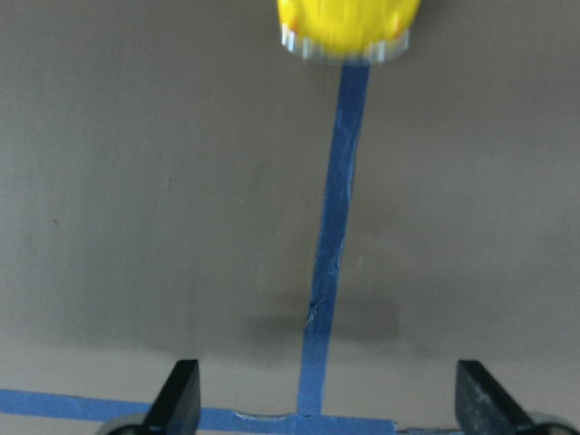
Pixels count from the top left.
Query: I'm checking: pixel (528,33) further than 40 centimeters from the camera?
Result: No.
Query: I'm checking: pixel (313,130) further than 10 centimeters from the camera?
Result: Yes.
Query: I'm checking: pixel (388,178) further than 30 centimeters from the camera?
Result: No.
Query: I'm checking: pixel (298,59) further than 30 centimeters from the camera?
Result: No.
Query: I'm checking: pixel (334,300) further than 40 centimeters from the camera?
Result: No.
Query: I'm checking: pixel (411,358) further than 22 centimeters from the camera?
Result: No.
